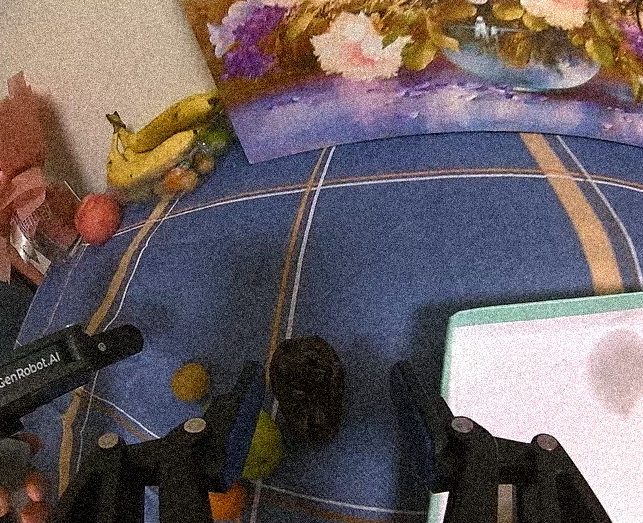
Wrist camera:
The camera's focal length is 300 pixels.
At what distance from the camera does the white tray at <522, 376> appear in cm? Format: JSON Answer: {"value_cm": 11.7}
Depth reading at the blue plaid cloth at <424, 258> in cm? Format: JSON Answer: {"value_cm": 17.6}
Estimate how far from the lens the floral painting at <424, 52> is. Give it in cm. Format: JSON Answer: {"value_cm": 20.6}
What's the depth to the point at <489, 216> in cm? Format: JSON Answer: {"value_cm": 17.8}
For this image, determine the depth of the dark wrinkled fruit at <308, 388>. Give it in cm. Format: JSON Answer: {"value_cm": 13.1}
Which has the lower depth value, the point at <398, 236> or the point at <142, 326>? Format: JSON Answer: {"value": "point at <398, 236>"}
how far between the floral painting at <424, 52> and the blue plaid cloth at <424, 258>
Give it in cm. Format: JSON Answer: {"value_cm": 18.8}
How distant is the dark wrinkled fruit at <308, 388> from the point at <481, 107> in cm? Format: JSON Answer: {"value_cm": 27.2}
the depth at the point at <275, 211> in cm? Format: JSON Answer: {"value_cm": 25.2}
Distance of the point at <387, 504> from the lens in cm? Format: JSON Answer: {"value_cm": 10.5}
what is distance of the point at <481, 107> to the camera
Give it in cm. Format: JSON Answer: {"value_cm": 22.4}
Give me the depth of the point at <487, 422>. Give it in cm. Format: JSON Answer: {"value_cm": 11.1}
